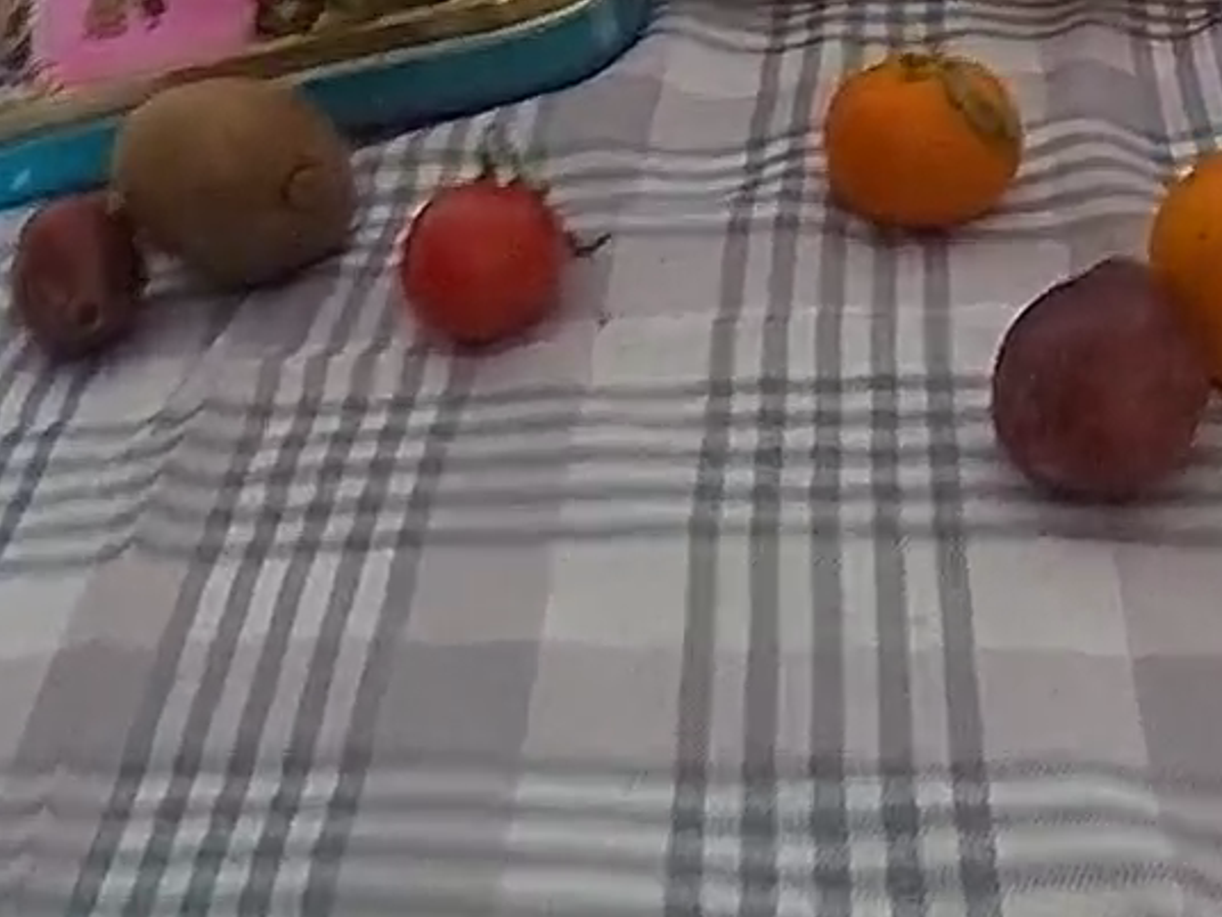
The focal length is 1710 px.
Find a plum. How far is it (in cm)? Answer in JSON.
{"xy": [1097, 377], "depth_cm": 27.4}
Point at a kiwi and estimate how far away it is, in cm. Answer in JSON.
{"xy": [224, 172], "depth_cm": 36.8}
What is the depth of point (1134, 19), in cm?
41.3
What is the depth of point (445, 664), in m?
0.29
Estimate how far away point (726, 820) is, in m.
0.26
